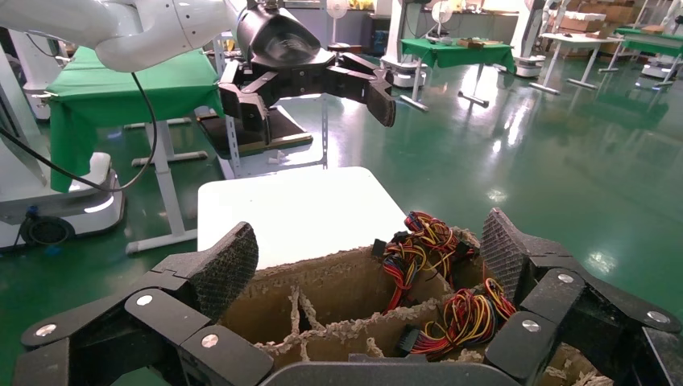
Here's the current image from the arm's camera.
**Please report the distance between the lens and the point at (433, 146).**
3.07 m.

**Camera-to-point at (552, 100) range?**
4.36 m.

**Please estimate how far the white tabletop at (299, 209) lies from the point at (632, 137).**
3.97 m.

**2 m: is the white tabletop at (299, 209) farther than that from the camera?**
No.

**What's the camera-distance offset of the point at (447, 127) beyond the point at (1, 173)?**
1.96 m.

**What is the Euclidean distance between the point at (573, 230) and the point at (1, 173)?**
3.01 m.

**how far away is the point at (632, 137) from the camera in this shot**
3.50 m.

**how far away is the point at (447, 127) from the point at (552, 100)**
1.88 m.

